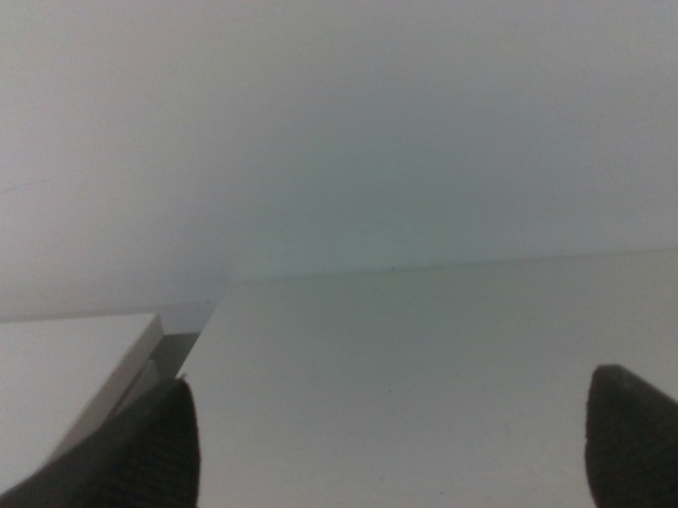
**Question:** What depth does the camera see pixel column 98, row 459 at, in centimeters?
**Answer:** 8.8 cm or so.

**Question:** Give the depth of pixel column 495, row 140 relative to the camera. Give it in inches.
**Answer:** Estimated at 23.5 in.

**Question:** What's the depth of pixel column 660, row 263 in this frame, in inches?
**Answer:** 23.4 in.

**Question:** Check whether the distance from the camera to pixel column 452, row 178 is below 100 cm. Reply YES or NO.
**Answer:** YES

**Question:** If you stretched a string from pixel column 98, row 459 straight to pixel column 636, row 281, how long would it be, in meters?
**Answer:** Around 0.566 m.

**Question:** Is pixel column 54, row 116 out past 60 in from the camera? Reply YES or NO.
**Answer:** NO

